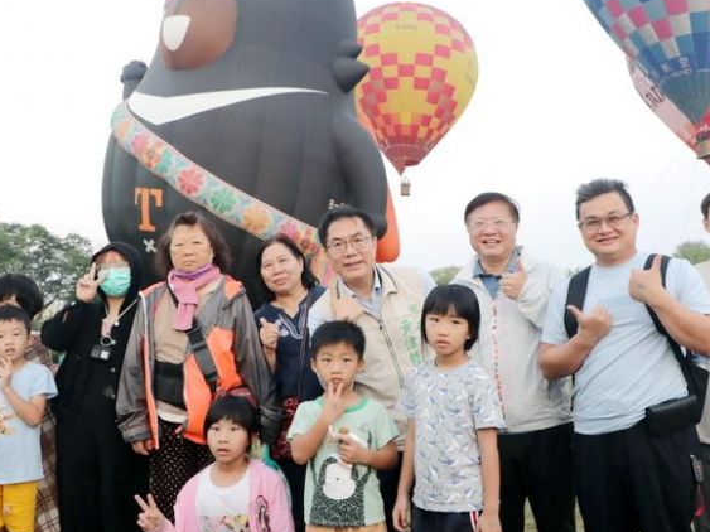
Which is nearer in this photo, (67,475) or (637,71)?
(67,475)

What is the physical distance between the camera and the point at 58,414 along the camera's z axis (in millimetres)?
3639

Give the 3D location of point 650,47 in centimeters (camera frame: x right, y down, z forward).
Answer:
(411, -305, 1264)

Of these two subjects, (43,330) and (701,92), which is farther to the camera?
(701,92)

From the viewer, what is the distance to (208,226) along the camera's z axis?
349 centimetres

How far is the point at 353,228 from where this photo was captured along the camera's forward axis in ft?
10.4

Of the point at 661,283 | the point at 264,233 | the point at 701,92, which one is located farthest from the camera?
the point at 701,92

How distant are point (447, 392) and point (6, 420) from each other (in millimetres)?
1712

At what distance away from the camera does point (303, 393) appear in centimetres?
321

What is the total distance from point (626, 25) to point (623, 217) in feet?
35.1

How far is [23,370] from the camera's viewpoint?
3554 mm

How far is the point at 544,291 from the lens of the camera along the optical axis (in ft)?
10.3

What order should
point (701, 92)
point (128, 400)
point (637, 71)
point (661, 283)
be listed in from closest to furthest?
point (661, 283) → point (128, 400) → point (701, 92) → point (637, 71)

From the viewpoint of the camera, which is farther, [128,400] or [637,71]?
[637,71]

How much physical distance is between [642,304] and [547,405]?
52 cm

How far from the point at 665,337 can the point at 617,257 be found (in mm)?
291

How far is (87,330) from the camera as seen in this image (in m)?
3.62

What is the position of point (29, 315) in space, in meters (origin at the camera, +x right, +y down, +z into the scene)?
(-1.27, 0.19, 3.69)

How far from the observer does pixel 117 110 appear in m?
6.45

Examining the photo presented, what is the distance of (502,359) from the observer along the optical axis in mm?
3124

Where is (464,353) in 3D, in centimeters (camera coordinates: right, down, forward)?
(34, 27, 291)

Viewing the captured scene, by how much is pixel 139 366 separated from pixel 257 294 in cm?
261

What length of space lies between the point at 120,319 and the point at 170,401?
452 millimetres
